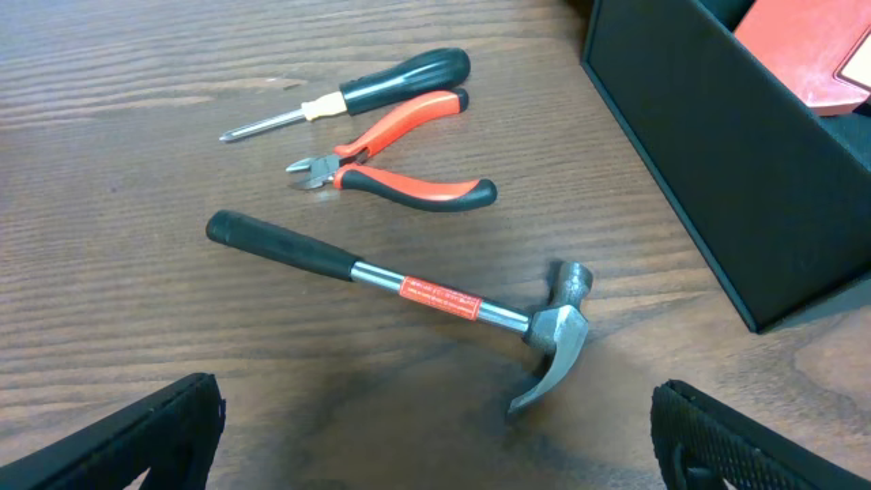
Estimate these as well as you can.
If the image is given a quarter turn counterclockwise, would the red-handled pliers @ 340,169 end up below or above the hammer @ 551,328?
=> below
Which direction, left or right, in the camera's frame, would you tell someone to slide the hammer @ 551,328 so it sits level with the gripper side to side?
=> left
